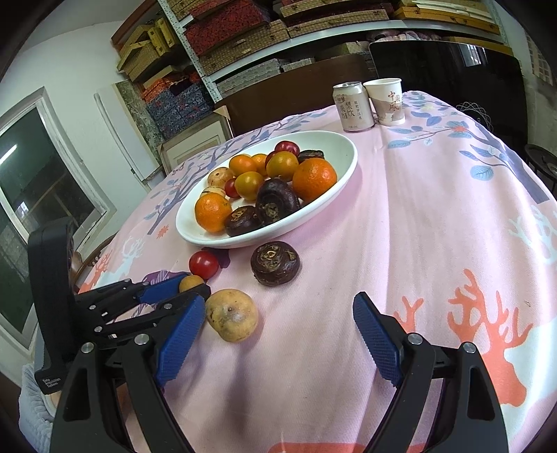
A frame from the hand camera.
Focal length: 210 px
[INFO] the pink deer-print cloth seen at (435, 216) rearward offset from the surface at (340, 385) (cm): 5
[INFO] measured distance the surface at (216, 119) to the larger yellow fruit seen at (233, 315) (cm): 128
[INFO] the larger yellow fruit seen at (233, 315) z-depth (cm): 14
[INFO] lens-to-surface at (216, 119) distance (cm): 110
